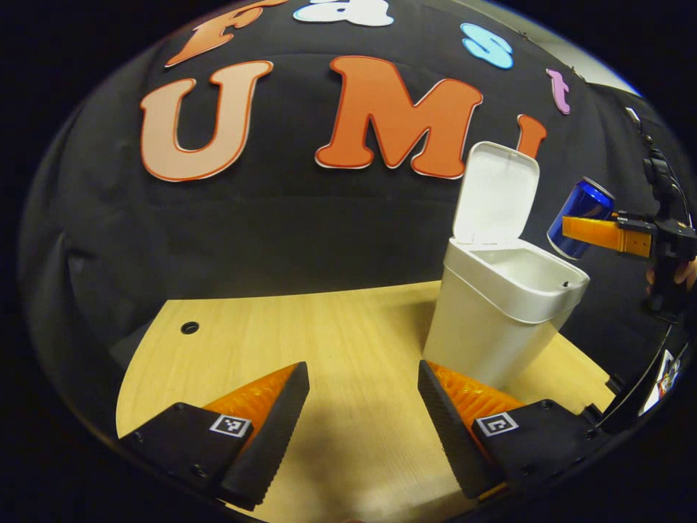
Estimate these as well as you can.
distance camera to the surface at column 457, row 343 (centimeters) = 33
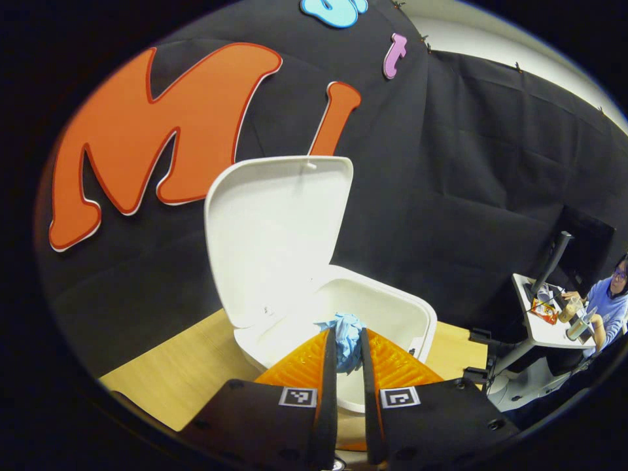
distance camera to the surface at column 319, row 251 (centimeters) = 29
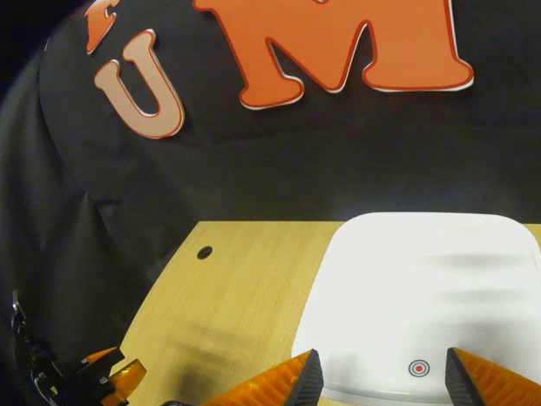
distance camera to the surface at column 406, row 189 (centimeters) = 48
